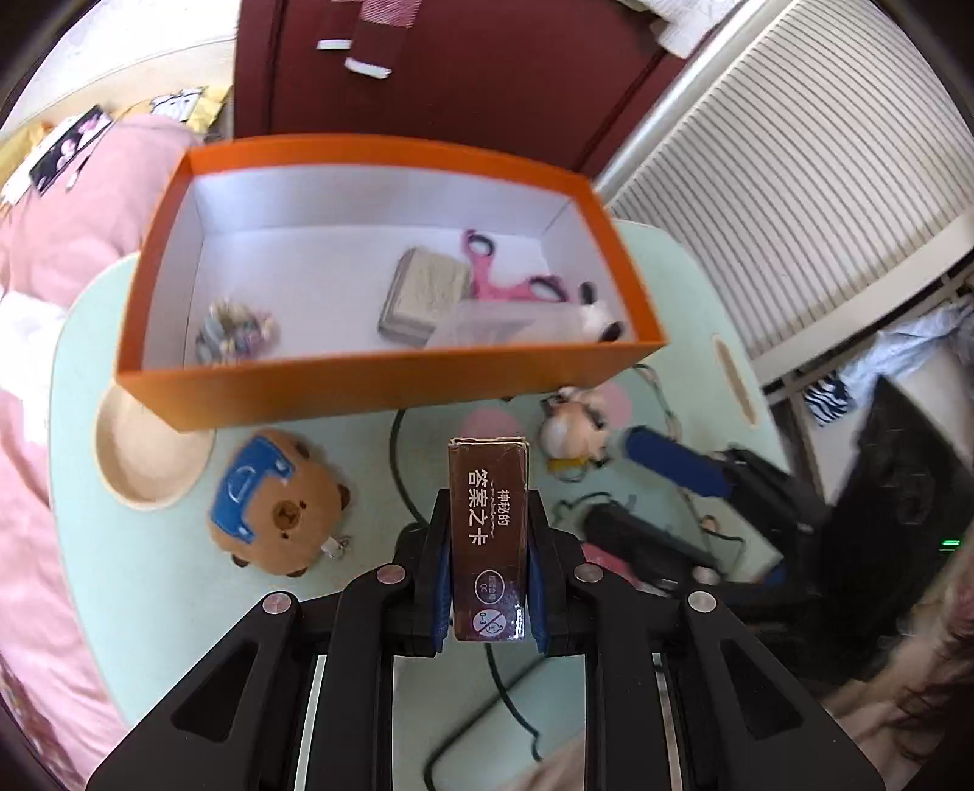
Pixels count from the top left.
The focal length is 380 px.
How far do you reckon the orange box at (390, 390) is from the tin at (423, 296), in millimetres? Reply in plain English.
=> The estimated distance from the tin to the orange box at (390, 390) is 61 mm.
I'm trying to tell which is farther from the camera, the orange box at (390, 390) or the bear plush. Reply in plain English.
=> Of the orange box at (390, 390) and the bear plush, the more distant from the viewpoint is the orange box.
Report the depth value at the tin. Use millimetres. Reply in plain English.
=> From the viewpoint of this photo, the tin is 183 mm away.
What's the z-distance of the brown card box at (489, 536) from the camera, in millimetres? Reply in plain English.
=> From the look of it, the brown card box at (489, 536) is 83 mm from the camera.
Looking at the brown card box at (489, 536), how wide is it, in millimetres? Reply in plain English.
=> The brown card box at (489, 536) is roughly 17 mm across.
